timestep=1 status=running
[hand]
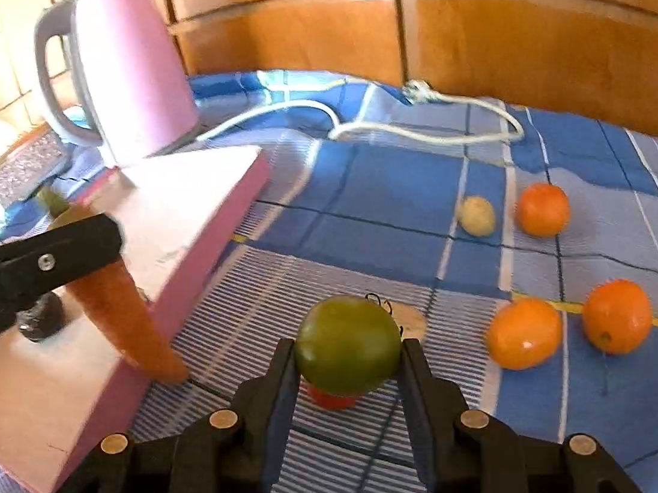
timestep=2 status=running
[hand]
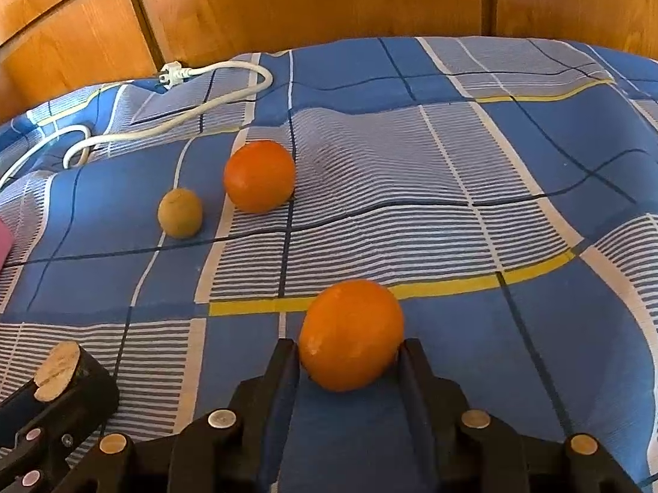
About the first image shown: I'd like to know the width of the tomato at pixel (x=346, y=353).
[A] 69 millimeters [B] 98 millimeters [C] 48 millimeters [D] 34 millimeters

D

